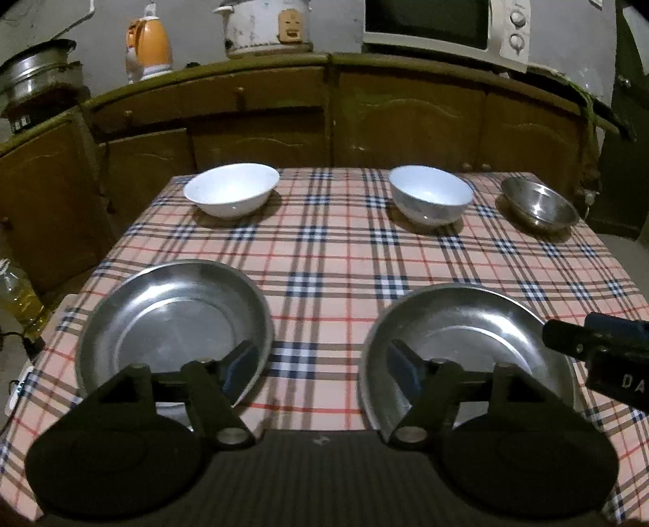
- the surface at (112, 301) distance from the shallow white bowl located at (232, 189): 26.6cm
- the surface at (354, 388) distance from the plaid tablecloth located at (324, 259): 16.8cm
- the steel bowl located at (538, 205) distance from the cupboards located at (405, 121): 34.7cm
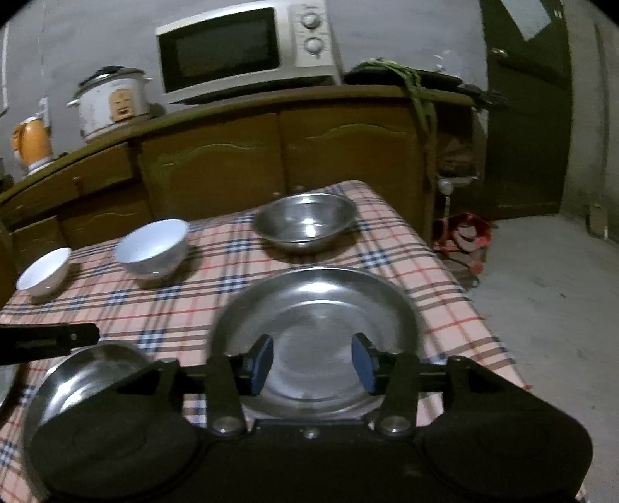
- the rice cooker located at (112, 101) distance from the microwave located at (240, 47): 43.5cm
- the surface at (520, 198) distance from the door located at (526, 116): 47.4cm
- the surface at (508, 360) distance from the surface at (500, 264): 101.9cm
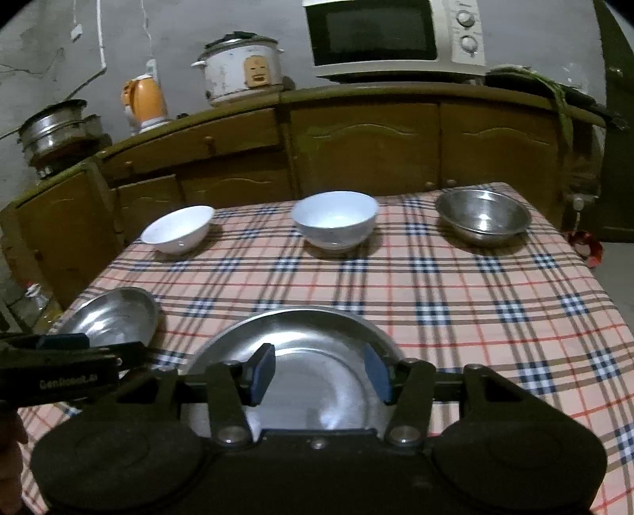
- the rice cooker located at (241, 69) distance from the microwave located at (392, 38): 43.6cm
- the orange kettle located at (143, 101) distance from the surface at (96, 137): 57.5cm
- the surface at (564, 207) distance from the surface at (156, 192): 120.8cm
